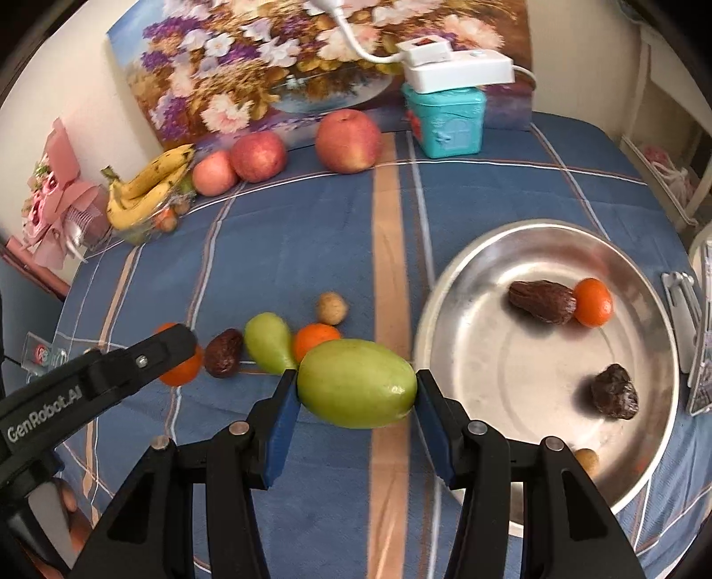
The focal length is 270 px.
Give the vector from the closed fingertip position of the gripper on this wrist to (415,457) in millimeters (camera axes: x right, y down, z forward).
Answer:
(39, 64, 30)

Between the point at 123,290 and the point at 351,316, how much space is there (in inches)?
15.23

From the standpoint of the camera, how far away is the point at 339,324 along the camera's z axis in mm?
212

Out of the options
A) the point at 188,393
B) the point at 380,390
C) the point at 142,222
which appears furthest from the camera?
the point at 142,222

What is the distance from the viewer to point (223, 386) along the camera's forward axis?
0.697 feet

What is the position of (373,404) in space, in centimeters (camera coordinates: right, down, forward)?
(0.7, 3.7, 9.9)

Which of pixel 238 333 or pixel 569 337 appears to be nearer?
pixel 569 337

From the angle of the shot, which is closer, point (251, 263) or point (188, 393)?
point (188, 393)

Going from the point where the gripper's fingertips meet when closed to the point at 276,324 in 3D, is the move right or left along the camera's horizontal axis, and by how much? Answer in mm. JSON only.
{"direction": "left", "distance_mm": 59}

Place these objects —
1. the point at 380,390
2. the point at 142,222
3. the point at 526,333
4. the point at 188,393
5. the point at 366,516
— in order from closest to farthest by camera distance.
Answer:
1. the point at 380,390
2. the point at 366,516
3. the point at 526,333
4. the point at 188,393
5. the point at 142,222

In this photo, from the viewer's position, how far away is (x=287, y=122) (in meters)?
0.314

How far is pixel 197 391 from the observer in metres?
0.216

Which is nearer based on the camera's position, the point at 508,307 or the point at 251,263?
the point at 508,307

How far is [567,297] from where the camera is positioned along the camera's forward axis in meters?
0.148

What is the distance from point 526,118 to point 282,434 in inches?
17.36

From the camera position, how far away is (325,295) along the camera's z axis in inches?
8.08

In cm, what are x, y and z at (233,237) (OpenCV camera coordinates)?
(-14.0, -7.9, 28.6)

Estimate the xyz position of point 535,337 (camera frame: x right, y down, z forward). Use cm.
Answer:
(13.5, 2.3, 17.2)

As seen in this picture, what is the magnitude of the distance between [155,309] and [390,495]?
1.076ft

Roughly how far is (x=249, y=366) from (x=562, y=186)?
374mm

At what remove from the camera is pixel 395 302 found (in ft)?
0.684

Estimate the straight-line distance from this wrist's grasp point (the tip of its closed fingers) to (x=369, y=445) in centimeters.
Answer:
7.2

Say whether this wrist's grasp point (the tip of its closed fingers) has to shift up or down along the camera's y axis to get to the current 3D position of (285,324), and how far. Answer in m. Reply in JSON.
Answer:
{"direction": "up", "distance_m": 0.023}

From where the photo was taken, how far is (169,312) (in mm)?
268

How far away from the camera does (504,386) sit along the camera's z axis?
0.164 metres

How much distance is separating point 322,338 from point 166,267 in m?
0.275

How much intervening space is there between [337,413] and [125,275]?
0.455m
